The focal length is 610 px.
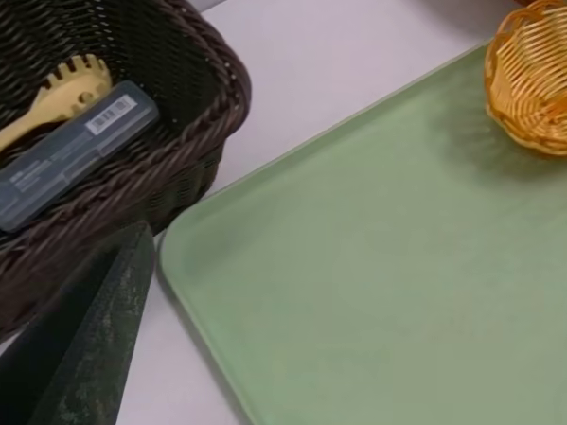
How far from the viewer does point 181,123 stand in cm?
41.9

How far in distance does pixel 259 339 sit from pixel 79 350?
276 millimetres

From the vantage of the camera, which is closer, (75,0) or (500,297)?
(500,297)

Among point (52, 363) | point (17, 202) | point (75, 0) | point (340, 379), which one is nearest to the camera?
point (52, 363)

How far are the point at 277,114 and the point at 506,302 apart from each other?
20.7cm

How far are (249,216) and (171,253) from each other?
55 mm

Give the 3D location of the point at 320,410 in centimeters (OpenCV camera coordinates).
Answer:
(2.1, 11.0, 33.1)

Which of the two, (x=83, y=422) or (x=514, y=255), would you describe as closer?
(x=83, y=422)

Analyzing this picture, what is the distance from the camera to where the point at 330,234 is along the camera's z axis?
387 millimetres

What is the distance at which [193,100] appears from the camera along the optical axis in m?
0.388

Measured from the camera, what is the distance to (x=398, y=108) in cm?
43.0

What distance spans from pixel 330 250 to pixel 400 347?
0.249 ft

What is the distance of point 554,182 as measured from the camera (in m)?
0.384

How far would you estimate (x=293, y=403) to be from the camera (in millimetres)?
335

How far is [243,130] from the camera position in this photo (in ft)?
1.449

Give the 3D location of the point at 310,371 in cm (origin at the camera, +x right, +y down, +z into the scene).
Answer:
(1.6, 9.1, 34.3)

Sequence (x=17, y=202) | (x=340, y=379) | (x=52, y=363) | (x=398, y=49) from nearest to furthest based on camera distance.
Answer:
(x=52, y=363)
(x=340, y=379)
(x=17, y=202)
(x=398, y=49)

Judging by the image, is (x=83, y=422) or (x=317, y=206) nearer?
(x=83, y=422)

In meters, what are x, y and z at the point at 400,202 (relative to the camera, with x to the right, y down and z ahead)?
(0.076, -0.006, 0.391)

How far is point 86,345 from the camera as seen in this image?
0.291ft

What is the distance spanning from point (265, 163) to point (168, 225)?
0.258ft

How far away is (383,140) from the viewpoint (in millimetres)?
417

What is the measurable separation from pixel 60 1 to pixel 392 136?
0.235 metres
